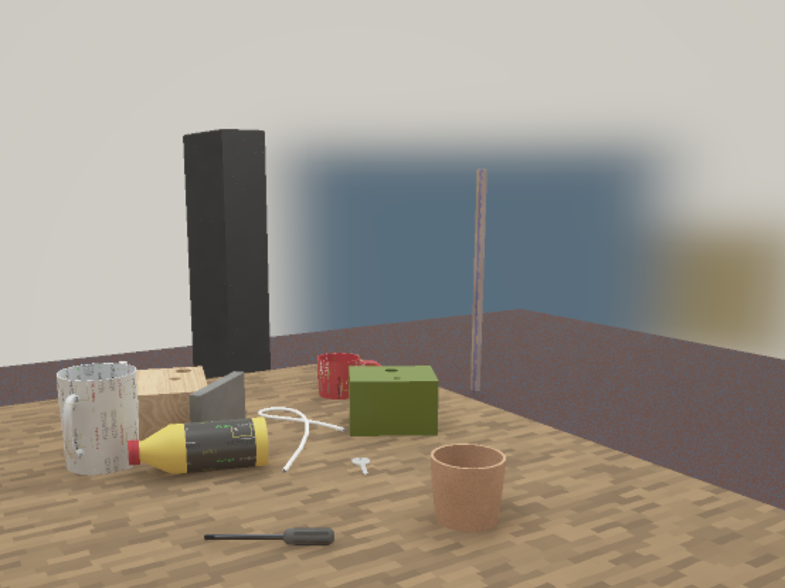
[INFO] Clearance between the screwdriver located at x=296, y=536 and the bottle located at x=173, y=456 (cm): 17.7 cm
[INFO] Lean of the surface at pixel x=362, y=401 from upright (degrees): 0 deg
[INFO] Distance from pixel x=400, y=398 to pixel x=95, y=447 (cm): 40.4 cm
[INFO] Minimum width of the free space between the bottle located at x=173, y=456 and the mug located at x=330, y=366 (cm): 28.2 cm
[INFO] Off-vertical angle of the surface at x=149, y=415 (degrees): 0 deg
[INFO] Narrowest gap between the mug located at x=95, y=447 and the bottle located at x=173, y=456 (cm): 1.1 cm
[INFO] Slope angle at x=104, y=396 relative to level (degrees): 89 deg
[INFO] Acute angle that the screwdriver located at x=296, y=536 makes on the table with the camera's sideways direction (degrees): 4 deg
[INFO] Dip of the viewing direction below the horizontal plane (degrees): 8 deg
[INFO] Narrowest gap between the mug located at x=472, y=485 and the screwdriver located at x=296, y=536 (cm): 11.4 cm
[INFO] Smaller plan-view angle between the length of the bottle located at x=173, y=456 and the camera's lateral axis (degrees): 18 deg
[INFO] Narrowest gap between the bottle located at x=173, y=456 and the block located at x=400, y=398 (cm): 14.0 cm
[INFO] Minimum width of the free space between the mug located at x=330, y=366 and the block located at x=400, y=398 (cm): 9.6 cm
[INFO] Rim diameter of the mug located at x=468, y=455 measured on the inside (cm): 7.1 cm
